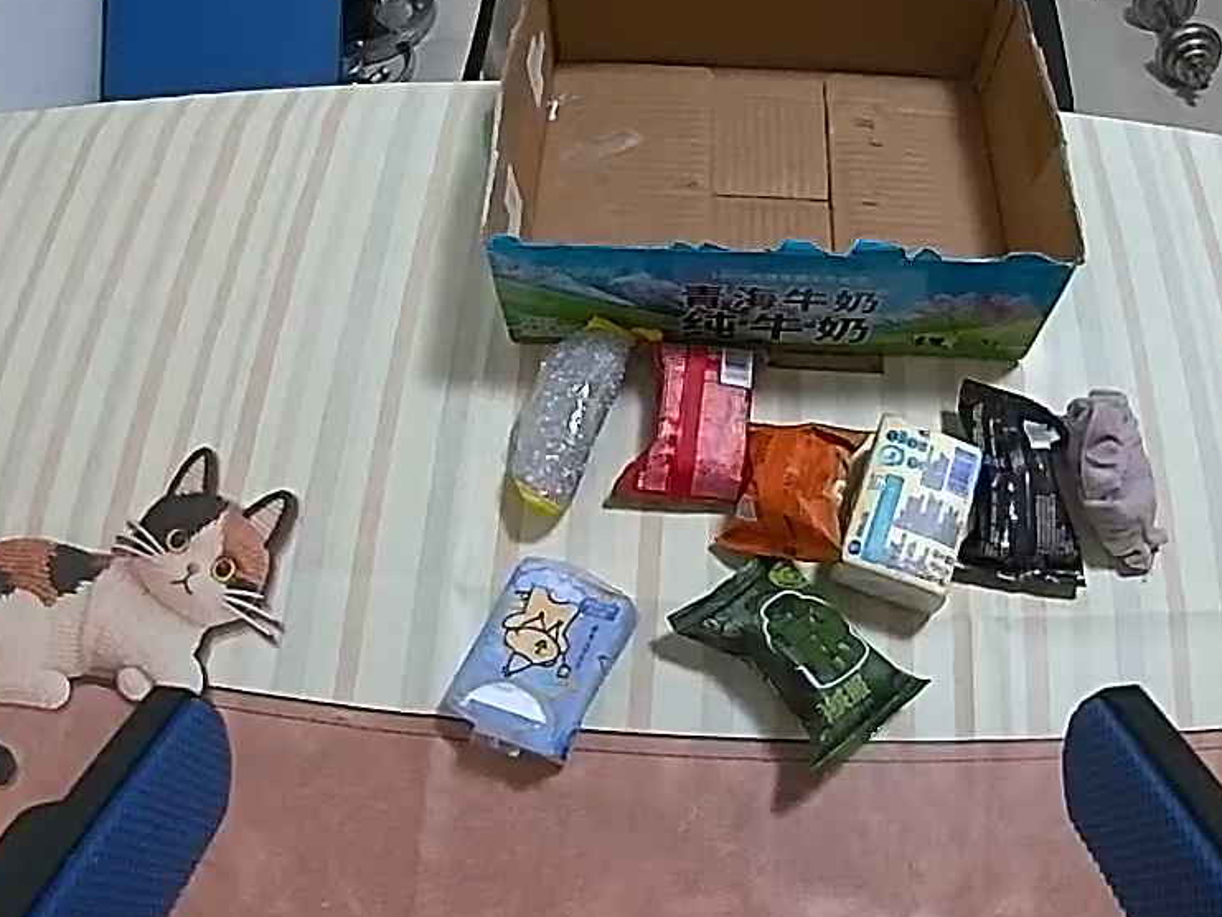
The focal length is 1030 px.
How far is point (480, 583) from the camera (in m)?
0.521
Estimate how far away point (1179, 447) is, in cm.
54.8
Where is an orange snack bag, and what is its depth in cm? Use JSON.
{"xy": [799, 462], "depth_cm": 50.2}
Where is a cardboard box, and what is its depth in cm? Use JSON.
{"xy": [780, 150], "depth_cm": 64.3}
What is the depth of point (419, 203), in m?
0.637
